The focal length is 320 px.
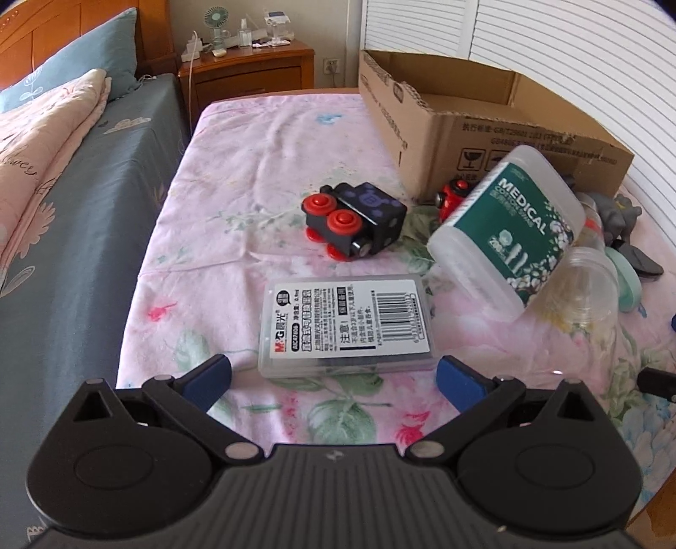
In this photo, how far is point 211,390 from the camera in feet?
0.382

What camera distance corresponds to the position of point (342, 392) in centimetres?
14.3

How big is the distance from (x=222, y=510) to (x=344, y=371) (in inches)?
4.23

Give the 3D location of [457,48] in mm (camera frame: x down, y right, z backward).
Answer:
(-675, 354, -661)

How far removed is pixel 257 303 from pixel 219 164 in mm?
163

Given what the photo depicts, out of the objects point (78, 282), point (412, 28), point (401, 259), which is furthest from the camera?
point (412, 28)

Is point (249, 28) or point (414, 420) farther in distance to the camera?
point (249, 28)

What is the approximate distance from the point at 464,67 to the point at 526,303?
38.1 cm

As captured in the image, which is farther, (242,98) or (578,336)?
(242,98)

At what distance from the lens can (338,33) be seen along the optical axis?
1150mm

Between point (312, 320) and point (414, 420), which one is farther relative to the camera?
point (312, 320)

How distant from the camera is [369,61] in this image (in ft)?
0.905

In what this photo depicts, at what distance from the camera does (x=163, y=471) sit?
0.047m

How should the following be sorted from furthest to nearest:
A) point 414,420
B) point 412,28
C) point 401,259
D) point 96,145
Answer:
1. point 412,28
2. point 96,145
3. point 401,259
4. point 414,420

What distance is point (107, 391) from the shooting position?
7.1 cm

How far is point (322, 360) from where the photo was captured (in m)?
0.142

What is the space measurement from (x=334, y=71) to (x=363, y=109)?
1288mm

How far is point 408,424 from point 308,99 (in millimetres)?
388

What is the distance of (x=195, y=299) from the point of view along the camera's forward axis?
0.571 feet

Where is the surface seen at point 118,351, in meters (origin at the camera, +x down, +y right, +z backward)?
(0.073, -0.231, -0.273)

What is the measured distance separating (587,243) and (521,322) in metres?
0.069

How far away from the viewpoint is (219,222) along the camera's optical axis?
0.212 metres

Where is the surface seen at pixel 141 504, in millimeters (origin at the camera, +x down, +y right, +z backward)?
(39, -34, -37)
